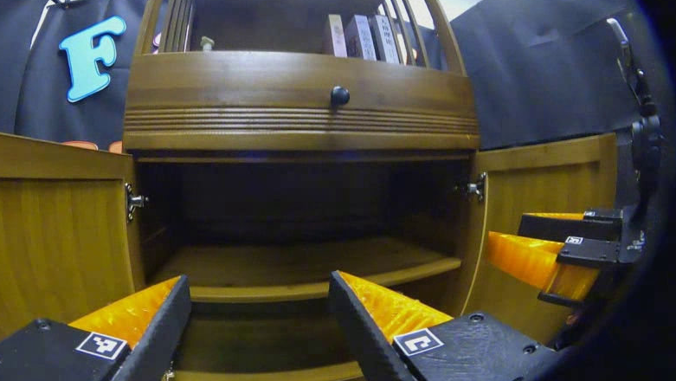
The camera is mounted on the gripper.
Give me the depth of the round dark knob @ (339, 95). Reply in plain English.

It's roughly 32.5 cm from the lens.

Which of these two is further from the camera: the inner shelf @ (301, 265), the wooden shoe cabinet @ (301, 102)? Reply in plain English.

I think the inner shelf.

What distance is the spot at (474, 151) from the camera at? Reply in plain English.

Around 42.6 cm.

please estimate depth for the spot at (202, 274)
Reply in plain English.

It's roughly 39.4 cm from the lens.

Need to know the nearer one: the spot at (341, 210) or the spot at (177, 296). Reply in plain English.

The spot at (177, 296) is closer to the camera.

